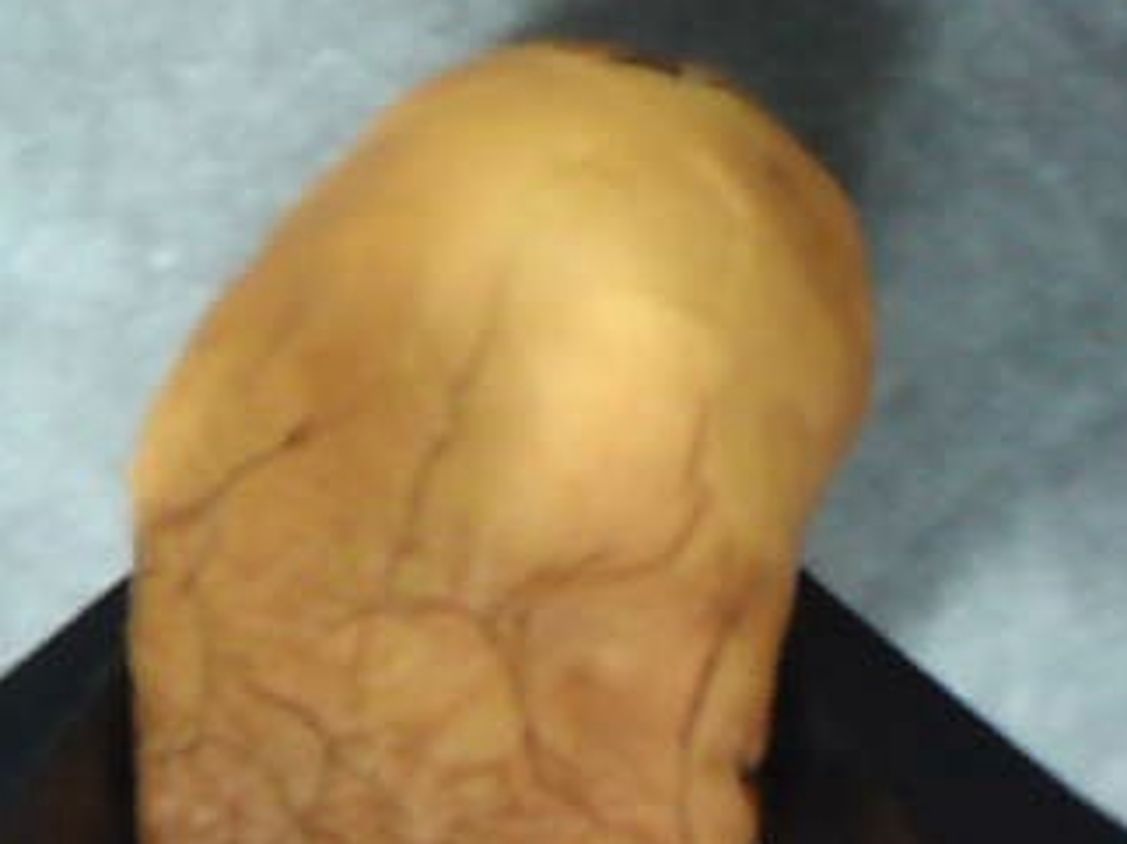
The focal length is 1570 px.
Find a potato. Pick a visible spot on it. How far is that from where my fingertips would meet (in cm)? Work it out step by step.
Where the fingertips would meet: pixel (454, 619), depth ≈ 12.3 cm
Potato: pixel (488, 457), depth ≈ 9.6 cm
Forward = object depth - fingertip depth = 9.6 - 12.3 = -2.7 cm
Right of the fingertips ≈ 0.2 cm
Down from the fingertips ≈ -1.6 cm
Straight-line distance = √(forward² + right² + down²) = √((-2.7)² + 0.2² + (-1.6)²) = 3.1 cm
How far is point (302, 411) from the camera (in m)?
0.10
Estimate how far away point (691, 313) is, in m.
0.10
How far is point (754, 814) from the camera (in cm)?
9.9
